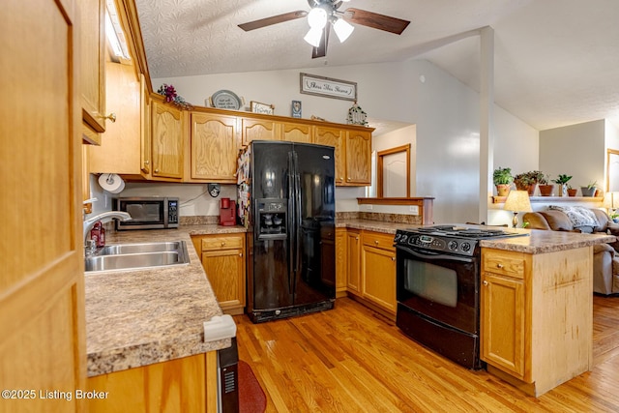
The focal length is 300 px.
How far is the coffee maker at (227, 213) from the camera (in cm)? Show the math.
Edges: (227, 197), (227, 226)
True span: about 31.2 cm
Span in pixels = 226 - 197 = 29 px
Depth = focal length * true span / span in pixels = 300 * 31.2 / 29 = 322.8 cm
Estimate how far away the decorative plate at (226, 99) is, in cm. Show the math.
Edges: (210, 98), (242, 102)
True span: about 35.8 cm
Span in pixels = sqrt((242 - 210)^2 + (102 - 98)^2) = 32 px
Depth = focal length * true span / span in pixels = 300 * 35.8 / 32 = 335.6 cm
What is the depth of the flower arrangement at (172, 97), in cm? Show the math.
Edges: (162, 84), (187, 108)
True span: about 32.0 cm
Span in pixels = sqrt((187 - 162)^2 + (108 - 84)^2) = 35 px
Depth = focal length * true span / span in pixels = 300 * 32.0 / 35 = 274.3 cm
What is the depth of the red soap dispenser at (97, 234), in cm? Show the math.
Edges: (98, 221), (98, 247)
True span: about 17.4 cm
Span in pixels = 247 - 221 = 26 px
Depth = focal length * true span / span in pixels = 300 * 17.4 / 26 = 200.8 cm
